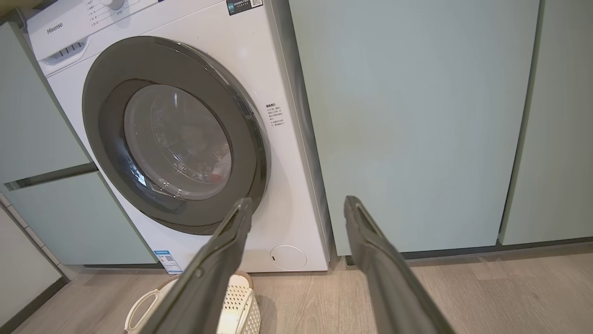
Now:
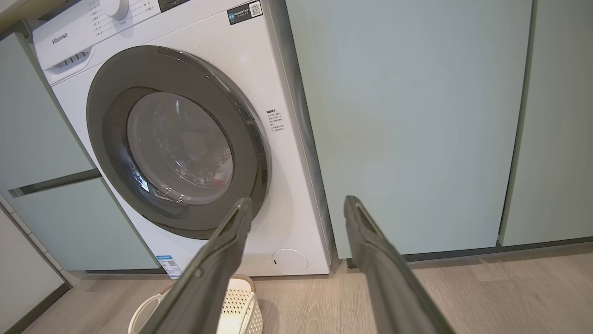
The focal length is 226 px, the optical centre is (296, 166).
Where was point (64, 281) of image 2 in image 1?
[61, 275]
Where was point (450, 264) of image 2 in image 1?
[449, 262]
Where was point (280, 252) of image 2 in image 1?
[278, 248]
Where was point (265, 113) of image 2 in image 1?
[264, 107]
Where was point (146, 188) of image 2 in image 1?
[143, 182]
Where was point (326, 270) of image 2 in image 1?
[324, 267]
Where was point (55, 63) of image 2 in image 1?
[50, 54]
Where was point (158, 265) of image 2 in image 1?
[156, 260]
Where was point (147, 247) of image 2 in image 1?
[144, 242]
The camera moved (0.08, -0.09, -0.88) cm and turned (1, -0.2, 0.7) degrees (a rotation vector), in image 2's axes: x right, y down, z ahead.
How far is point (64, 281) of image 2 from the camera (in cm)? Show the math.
Match in image 1: (61, 275)
Lens distortion: too large to triangulate
Depth ≈ 94.2 cm
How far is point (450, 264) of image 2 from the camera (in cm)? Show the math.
Match in image 1: (449, 262)
Lens distortion: small
Corrected for the turn = (449, 262) rotated by (-1, 0.2, -0.7) degrees = (453, 265)
Parallax in x = 453 − 450 = 3 px, too small to triangulate
Depth ≈ 65.3 cm
